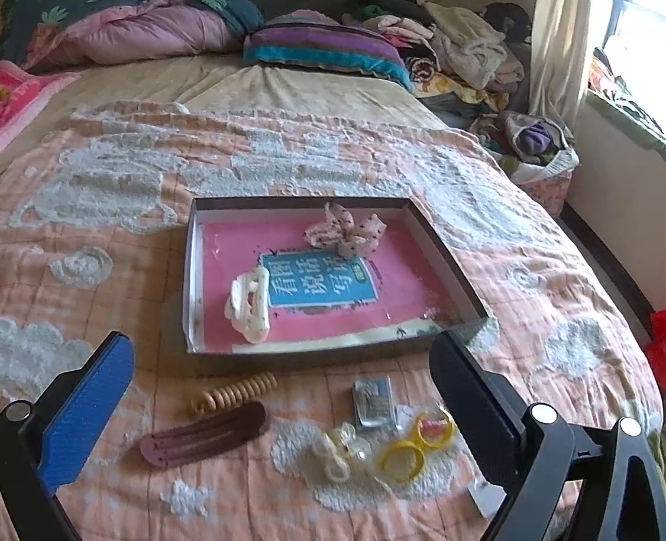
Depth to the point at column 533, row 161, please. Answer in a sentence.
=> Relative to the camera, the point at column 533, row 161 sits at a depth of 1403 mm.
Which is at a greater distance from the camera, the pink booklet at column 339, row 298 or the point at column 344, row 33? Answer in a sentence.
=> Comparing how far the pink booklet at column 339, row 298 and the point at column 344, row 33 are from the camera, the farther is the point at column 344, row 33.
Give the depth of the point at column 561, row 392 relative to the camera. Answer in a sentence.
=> The camera is separated from the point at column 561, row 392 by 357 mm.
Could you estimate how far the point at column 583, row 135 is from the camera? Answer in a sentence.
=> The point at column 583, row 135 is at a depth of 1471 mm.
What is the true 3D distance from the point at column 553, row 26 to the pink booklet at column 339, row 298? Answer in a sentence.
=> Measured in 3D, the distance from the point at column 553, row 26 to the pink booklet at column 339, row 298 is 1935 mm.
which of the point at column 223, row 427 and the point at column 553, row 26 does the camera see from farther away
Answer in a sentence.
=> Checking the point at column 223, row 427 against the point at column 553, row 26, the farther from the camera turns out to be the point at column 553, row 26.
